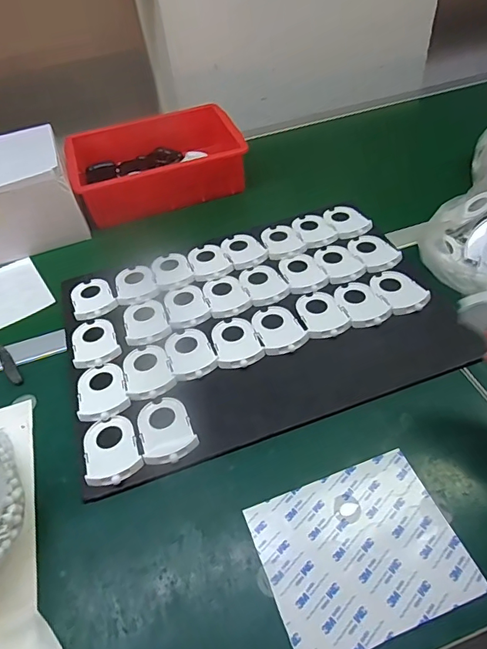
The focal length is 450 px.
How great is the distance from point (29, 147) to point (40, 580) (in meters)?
0.615

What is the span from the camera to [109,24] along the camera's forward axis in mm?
1434

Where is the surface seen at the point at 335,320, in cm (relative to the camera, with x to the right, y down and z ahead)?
(11.8, -0.5, 57.5)

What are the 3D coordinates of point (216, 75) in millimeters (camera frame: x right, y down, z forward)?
(-70, -649, 1197)

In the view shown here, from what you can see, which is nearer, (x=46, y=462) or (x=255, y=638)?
(x=255, y=638)

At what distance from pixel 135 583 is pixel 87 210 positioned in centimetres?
58.1

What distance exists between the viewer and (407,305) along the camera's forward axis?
577 millimetres

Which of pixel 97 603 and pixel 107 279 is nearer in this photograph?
pixel 97 603

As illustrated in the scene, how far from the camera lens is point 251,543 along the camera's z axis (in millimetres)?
411

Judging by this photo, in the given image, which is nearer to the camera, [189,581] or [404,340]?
[189,581]

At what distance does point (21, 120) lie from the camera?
1.655 meters

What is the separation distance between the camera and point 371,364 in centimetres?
53.3

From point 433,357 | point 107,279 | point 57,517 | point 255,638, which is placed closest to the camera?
point 255,638

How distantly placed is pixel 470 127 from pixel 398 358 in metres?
0.648

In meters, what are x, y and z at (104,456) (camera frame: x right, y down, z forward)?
(-0.147, 0.142, 0.475)

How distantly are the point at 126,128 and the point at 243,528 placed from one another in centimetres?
74.2

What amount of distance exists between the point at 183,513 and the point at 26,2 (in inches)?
63.43

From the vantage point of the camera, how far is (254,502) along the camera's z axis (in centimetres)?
43.9

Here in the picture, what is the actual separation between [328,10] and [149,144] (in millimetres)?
673

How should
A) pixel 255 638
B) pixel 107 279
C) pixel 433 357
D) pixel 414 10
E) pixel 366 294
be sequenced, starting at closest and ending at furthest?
pixel 255 638, pixel 433 357, pixel 366 294, pixel 107 279, pixel 414 10

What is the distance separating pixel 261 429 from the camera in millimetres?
492

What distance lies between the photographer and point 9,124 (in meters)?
1.669

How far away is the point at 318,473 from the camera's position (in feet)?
1.494
